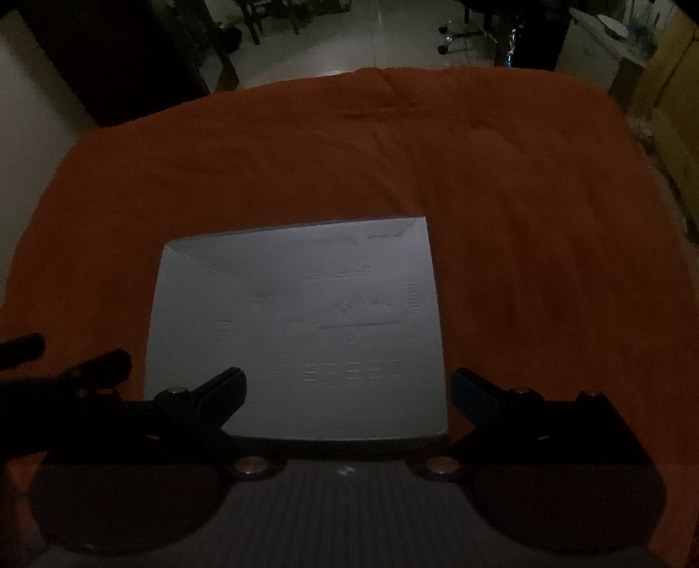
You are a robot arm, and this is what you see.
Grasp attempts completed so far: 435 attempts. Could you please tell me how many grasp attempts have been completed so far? So far, 435 grasp attempts have been completed.
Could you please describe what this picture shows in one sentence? In a dimly lit room, a pale, flat rectangular object lies on an orange cloth surface in front of a dark gripper.
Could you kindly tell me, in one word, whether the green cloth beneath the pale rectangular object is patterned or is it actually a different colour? Orange
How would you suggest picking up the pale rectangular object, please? Please grip it gently by an edge and keep it level as you lift.
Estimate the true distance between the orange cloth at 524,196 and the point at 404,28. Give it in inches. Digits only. 77.3
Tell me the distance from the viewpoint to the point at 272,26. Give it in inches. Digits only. 74.0
